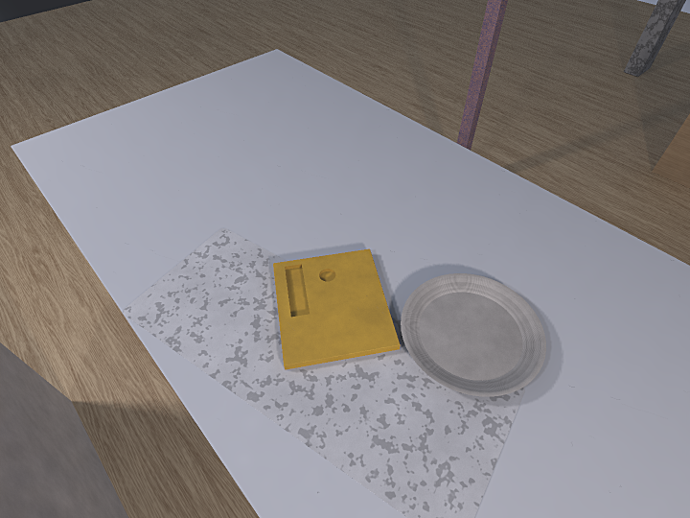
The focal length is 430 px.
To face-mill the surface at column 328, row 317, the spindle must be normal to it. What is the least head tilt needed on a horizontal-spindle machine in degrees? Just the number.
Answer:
90
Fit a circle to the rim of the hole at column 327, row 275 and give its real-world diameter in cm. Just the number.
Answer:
2.4
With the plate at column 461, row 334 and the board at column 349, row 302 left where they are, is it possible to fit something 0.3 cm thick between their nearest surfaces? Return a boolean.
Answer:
True
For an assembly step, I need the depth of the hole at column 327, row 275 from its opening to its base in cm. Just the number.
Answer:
0.6
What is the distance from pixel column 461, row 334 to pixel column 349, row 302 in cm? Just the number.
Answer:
15.6
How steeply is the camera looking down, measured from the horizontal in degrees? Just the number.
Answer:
49
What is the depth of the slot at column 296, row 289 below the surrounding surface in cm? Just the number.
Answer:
0.7
